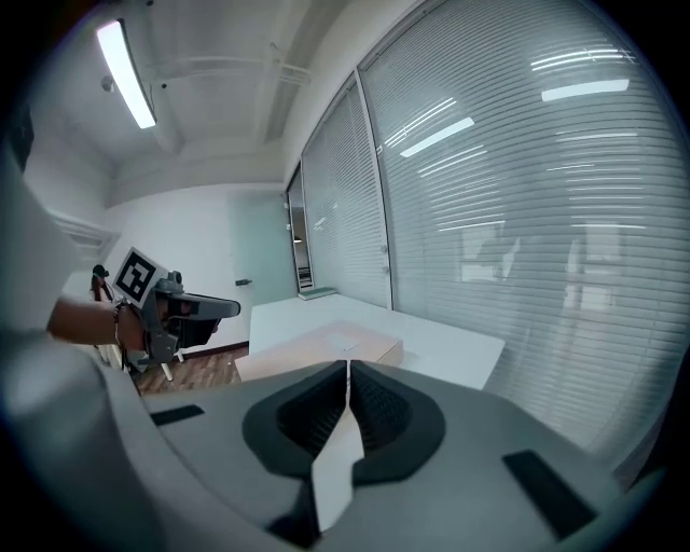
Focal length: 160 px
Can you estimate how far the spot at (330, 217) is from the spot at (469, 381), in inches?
approximately 47.0 in

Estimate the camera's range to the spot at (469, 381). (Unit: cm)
approximately 25.7 cm

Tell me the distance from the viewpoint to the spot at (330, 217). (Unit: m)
approximately 1.172 m

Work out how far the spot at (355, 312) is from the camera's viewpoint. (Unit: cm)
approximately 78.4 cm

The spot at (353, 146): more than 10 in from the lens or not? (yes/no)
yes

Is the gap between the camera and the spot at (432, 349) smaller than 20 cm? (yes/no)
no

